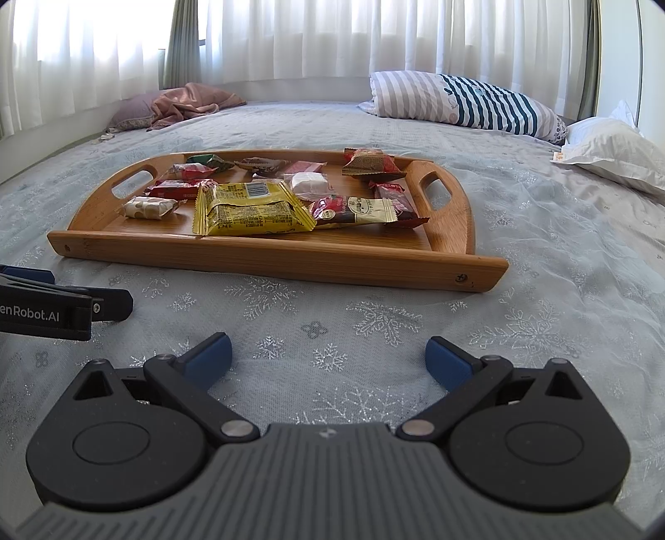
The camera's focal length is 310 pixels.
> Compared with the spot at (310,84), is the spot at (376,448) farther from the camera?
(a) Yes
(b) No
(b)
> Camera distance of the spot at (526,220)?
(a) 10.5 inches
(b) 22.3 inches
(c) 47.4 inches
(a)
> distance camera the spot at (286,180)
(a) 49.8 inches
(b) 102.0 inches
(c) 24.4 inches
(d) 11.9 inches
(d)
